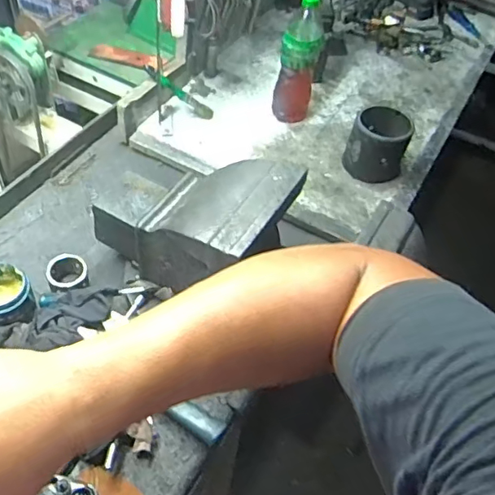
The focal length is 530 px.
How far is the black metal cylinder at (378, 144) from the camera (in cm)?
106.7
